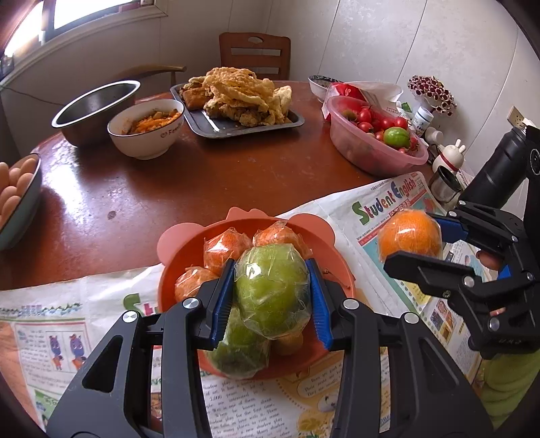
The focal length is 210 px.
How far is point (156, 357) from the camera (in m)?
0.114
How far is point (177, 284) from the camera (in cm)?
13.4
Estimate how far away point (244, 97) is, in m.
0.293
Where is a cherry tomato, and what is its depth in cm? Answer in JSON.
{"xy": [400, 122], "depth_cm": 32.5}
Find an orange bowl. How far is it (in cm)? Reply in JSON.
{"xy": [181, 244], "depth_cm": 15.8}
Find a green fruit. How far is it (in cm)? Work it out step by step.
Position in the image: (270, 274)
Opposite edges: (236, 294), (309, 289)
Span in pixels = √((309 - 236)² + (294 - 289)²) = 73 px
Physical span ≈ 3.5 cm
Depth = focal length × physical span / span in pixels = 210 × 3.5 / 73 = 10.1 cm
